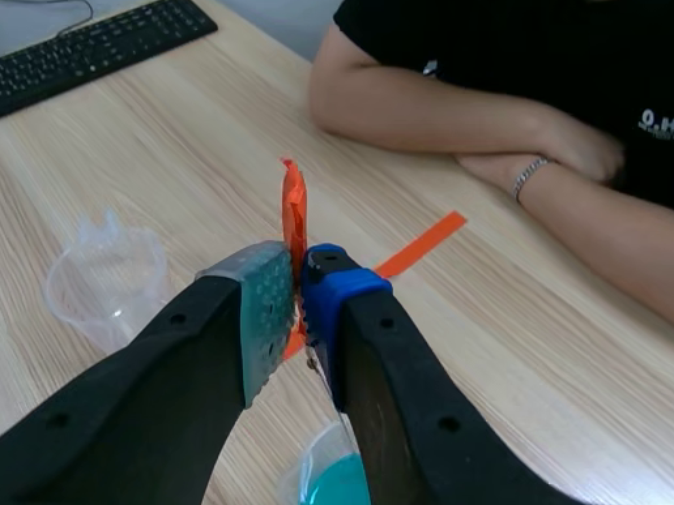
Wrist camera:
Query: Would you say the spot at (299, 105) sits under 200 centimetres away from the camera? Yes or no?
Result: yes
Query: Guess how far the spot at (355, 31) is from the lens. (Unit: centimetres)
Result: 53.2 centimetres
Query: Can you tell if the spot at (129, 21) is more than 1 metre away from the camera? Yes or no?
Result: no
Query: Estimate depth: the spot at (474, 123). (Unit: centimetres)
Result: 52.5 centimetres
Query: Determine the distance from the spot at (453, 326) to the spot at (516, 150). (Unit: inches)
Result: 8.0 inches
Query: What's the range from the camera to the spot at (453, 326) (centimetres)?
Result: 46.0 centimetres
